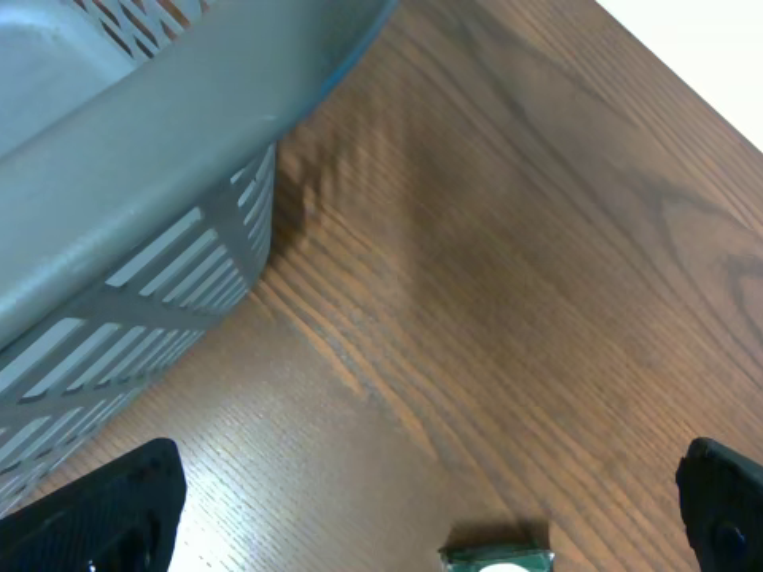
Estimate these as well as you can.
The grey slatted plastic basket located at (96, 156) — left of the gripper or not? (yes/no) yes
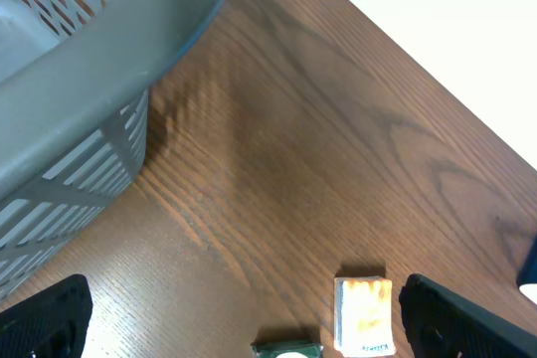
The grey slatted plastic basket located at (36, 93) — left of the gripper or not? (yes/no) yes
